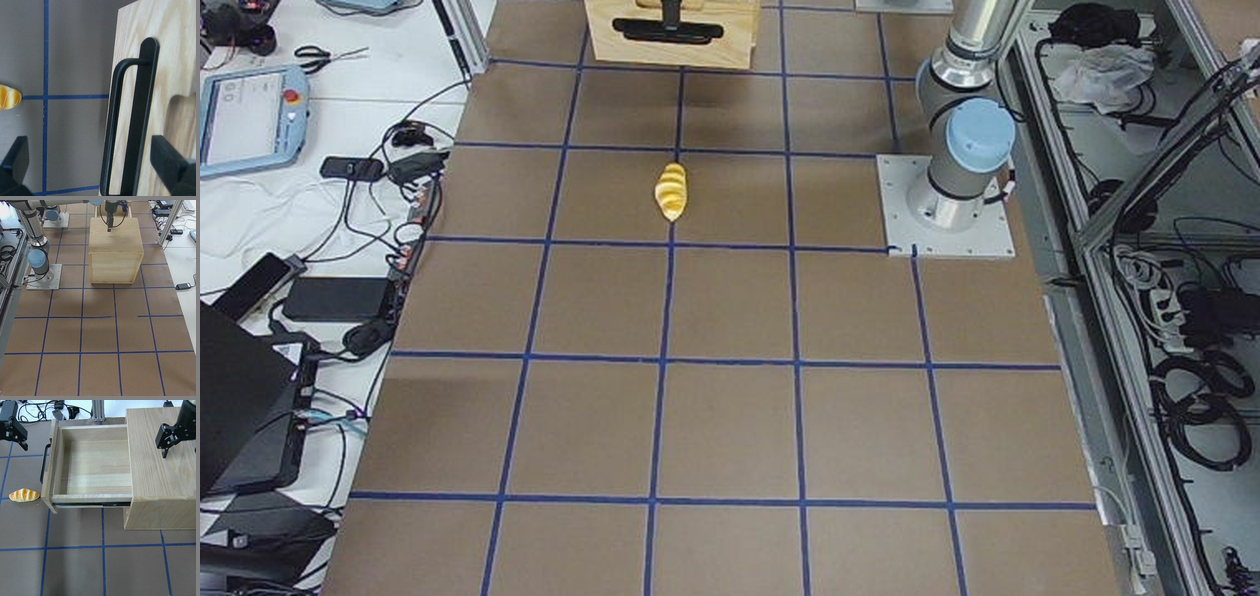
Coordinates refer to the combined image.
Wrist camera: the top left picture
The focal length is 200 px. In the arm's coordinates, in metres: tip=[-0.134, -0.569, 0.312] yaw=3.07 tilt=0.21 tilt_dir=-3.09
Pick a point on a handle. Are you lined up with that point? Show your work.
Handle: pixel (131, 127)
Going straight down, the gripper lands at: (55, 85)
Error right in the picture ~ 0.061 m
Error up in the picture ~ -0.014 m
Picture right, in the arm's axes = (cos(yaw), sin(yaw)) = (cos(3.07), sin(3.07)) = (-0.997, 0.072)
Picture up, in the arm's axes = (-sin(yaw), cos(yaw)) = (-0.072, -0.997)
Move = error right * picture right + error up * picture up = 0.061 * (-0.997, 0.072) + (-0.014) * (-0.072, -0.997) = (-0.060, 0.018) m
Goal = tip + move = (-0.134, -0.569) + (-0.060, 0.018) = (-0.194, -0.551) m
Length of the move = sqrt((-0.060)**2 + 0.018**2) = 0.063 m
Lined up (within 0.02 m)? 0.063 >= 0.02, so no
